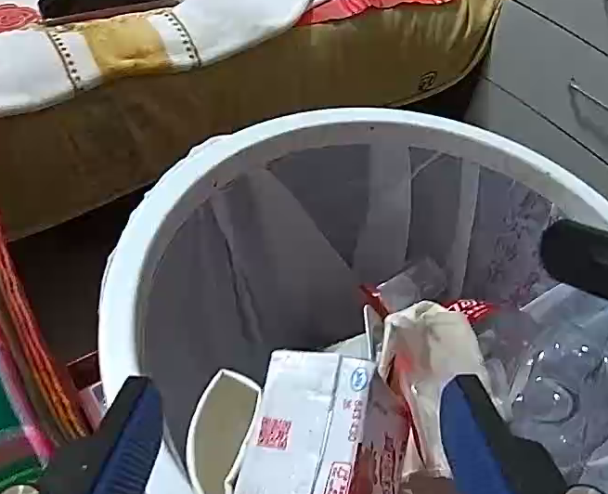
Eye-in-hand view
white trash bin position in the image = column 160, row 214
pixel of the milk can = can't see any milk can
